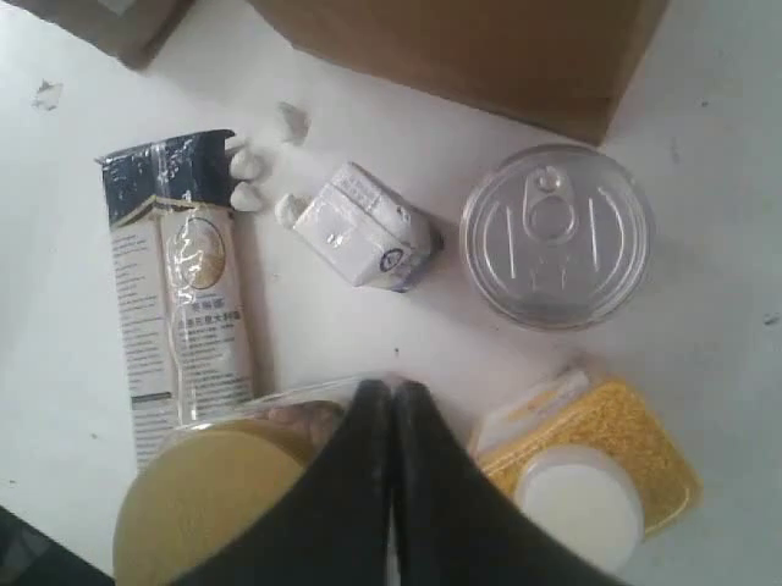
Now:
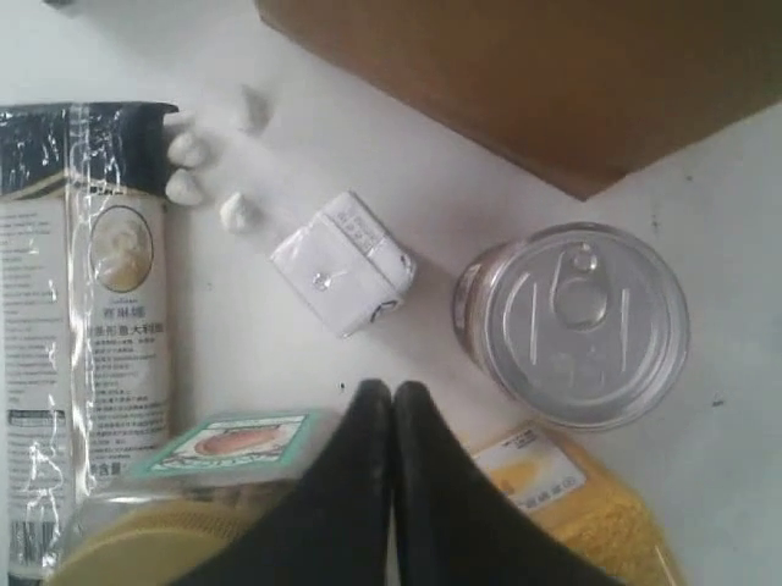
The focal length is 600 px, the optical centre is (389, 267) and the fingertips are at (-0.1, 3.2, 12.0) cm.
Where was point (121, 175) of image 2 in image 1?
[193, 192]
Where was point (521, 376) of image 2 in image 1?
[503, 291]
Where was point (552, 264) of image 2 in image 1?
[520, 188]
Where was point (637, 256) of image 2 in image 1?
[596, 167]
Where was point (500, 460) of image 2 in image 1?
[534, 393]
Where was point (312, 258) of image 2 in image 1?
[325, 222]
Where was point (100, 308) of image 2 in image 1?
[189, 304]
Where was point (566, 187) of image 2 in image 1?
[570, 133]
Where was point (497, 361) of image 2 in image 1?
[481, 282]
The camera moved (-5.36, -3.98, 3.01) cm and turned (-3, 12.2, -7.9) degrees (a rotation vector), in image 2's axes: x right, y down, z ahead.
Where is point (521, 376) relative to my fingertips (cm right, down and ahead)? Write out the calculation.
Same point in image 1: (503, 291)
Lens distortion: small
With the camera's turn undone = (503, 291) rotated by (3, -12.2, 7.9) degrees = (372, 266)
Shift in x = 372 - 521 = -149 px
Pixels from centre = 372 - 389 = -17 px
Depth = (focal length · move right - pixels from centre · move ahead) / shift = (600 · (-5.36) - (-17) · 3.01) / (-149) = (-3216 - (-51.17)) / (-149) = -3164.83 / (-149) = 21.2 cm
Right of the camera = (x - centre x) · depth / focal length = (521 - 389) · 21.2 / 600 = 4.7 cm
Down from the camera = (y - centre y) · depth / focal length = (376 - 267) · 21.2 / 600 = 3.9 cm
From the fingertips = (right, down, depth) - fingertips = (4.7, 3.9, 21.2) - (-0.1, 3.2, 12.0) = (4.8, 0.7, 9.2) cm
Would closing now pinch that exact spot? no
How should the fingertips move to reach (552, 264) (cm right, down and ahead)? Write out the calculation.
Same point in image 1: (520, 188)
Lens distortion: small
With the camera's turn undone = (520, 188) rotated by (3, -12.2, 7.9) degrees = (403, 168)
Shift in x = 403 - 552 = -149 px
Pixels from centre = 403 - 389 = 14 px
Depth = (focal length · move right - pixels from centre · move ahead) / shift = (600 · (-5.36) - 14 · 3.01) / (-149) = (-3216 - 42.14) / (-149) = -3258.14 / (-149) = 21.9 cm
Right of the camera = (x - centre x) · depth / focal length = (552 - 389) · 21.9 / 600 = 5.9 cm
Down from the camera = (y - centre y) · depth / focal length = (264 - 267) · 21.9 / 600 = -0.1 cm
From the fingertips = (right, down, depth) - fingertips = (5.9, -0.1, 21.9) - (-0.1, 3.2, 12.0) = (6.0, -3.3, 9.9) cm
Would closing now pinch that exact spot? no
